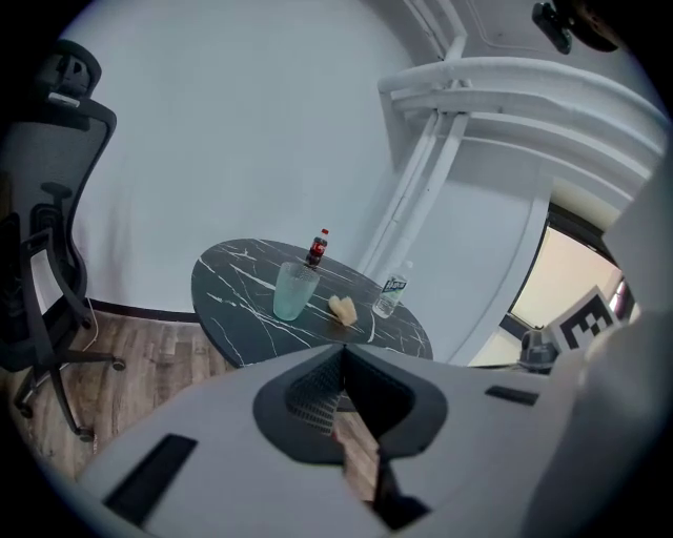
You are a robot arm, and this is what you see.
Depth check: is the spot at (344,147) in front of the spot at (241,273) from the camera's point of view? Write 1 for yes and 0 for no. 0
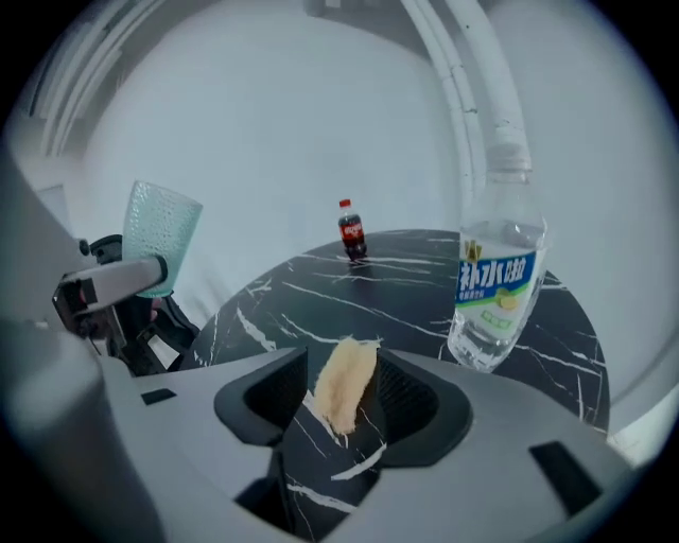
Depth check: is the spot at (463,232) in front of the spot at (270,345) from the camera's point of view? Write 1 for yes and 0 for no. 1
